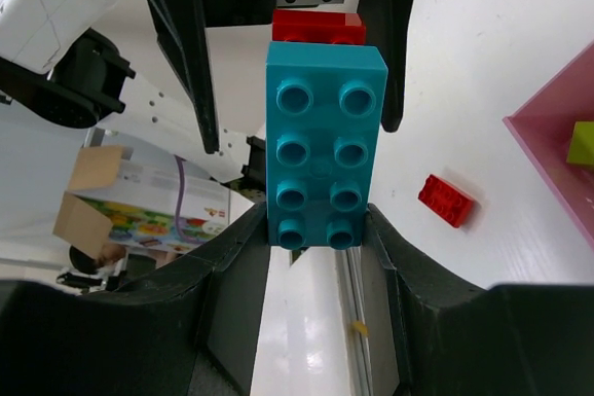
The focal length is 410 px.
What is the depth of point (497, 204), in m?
0.37
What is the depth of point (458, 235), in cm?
40.2
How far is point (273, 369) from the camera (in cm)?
62.0
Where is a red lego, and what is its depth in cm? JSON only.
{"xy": [438, 194], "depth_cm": 41.6}
